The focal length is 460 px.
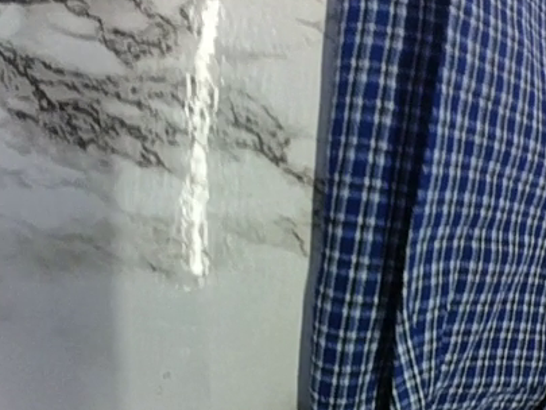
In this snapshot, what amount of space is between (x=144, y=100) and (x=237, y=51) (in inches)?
0.98

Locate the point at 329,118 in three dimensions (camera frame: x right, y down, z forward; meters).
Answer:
(0.014, -0.022, 0.113)

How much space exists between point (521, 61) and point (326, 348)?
0.101 metres

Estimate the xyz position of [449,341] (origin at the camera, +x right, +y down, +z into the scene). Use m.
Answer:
(0.048, 0.037, 0.114)

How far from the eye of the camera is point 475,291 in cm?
11.6

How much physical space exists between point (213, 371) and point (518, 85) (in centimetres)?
11.7

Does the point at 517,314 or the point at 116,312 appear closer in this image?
the point at 116,312

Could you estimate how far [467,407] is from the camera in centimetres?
12.1

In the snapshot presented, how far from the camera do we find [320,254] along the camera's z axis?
0.115 m

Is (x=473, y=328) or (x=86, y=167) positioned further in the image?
(x=473, y=328)

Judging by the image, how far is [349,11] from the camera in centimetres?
10.6

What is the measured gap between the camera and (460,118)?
0.358 ft

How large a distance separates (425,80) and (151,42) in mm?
66

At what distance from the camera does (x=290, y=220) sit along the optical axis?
4.40 inches

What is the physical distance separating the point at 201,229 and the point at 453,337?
0.074 metres

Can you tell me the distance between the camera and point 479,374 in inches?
4.73

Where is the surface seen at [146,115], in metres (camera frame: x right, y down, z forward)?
(-0.029, -0.020, 0.100)

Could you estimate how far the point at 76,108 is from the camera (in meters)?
0.094

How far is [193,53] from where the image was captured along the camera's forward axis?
0.102 metres

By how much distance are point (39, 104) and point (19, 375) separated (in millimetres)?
63
